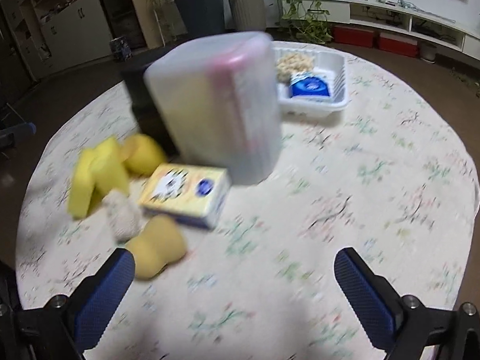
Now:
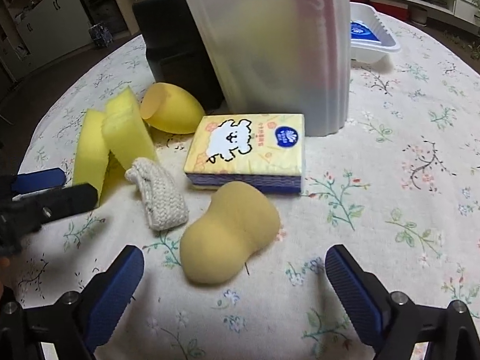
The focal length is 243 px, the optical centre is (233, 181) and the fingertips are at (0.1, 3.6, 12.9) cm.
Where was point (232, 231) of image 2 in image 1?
[152, 249]
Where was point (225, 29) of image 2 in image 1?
[170, 105]
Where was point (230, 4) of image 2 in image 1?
[171, 88]
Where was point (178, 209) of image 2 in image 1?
[130, 229]
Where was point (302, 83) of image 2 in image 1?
[223, 148]
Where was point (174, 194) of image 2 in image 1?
[130, 218]
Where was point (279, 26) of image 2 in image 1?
[202, 107]
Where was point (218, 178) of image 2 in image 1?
[157, 211]
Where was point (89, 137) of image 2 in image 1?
[80, 171]
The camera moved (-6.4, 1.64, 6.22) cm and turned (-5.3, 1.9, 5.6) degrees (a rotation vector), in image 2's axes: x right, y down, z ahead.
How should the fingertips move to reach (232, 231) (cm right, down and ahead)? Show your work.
In image 1: (152, 249)
Lens distortion: too large to triangulate
Estimated depth ~ 11.1 cm
Right of the camera = (x - centre x) * depth / focal length = (232 - 233) * 11.1 / 243 = 0.0 cm
Down from the camera = (y - centre y) * depth / focal length = (231 - 181) * 11.1 / 243 = 2.3 cm
From the fingertips = (right, down, depth) - fingertips = (0.0, 2.3, 11.1) - (0.1, 3.6, 12.9) = (-0.1, -1.3, -1.8) cm
Between the fingers? maybe
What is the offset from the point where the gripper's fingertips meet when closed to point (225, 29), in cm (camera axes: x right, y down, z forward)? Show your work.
In image 1: (170, 105)
Lens distortion: too large to triangulate
Estimated depth ~ 13.0 cm
Right of the camera ~ -0.5 cm
Down from the camera ~ -9.4 cm
From the fingertips = (right, down, depth) - fingertips = (-0.5, -9.4, 13.0) - (0.1, 3.6, 12.9) = (-0.6, -13.0, 0.1) cm
Between the fingers? no
